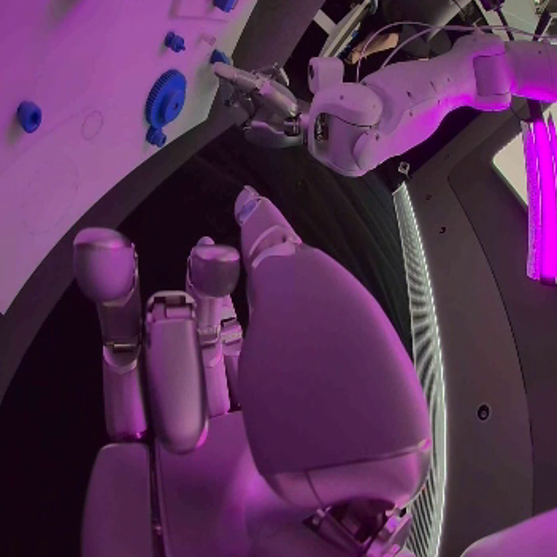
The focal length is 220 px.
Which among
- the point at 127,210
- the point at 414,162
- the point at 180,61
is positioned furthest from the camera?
the point at 414,162

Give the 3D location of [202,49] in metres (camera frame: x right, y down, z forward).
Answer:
(-0.088, -0.224, 0.193)

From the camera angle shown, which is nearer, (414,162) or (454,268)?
(454,268)

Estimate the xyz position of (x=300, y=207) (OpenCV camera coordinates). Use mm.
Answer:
(117, -298, 1087)

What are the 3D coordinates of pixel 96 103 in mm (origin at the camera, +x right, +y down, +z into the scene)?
(-145, -115, 110)

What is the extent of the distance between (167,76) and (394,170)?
324.8cm

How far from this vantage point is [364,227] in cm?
155.6

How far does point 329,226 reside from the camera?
47.58 inches

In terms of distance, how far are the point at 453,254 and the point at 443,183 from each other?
96.4cm

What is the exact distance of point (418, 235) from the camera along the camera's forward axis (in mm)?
2007

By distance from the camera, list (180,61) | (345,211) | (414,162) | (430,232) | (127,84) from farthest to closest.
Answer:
(414,162) > (430,232) > (345,211) > (180,61) > (127,84)

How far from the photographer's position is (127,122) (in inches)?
6.39

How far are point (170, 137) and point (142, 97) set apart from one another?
0.112 meters

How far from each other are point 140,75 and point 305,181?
46.11 inches

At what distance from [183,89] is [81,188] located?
14.1 cm

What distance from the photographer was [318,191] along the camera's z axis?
1289 millimetres

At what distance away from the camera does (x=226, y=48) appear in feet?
0.769

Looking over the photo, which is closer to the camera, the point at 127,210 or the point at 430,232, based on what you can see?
the point at 127,210

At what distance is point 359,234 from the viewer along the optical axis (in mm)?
1447

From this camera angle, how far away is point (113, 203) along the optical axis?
22.7cm

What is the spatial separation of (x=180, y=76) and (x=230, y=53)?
0.130 metres

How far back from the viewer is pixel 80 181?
140 millimetres
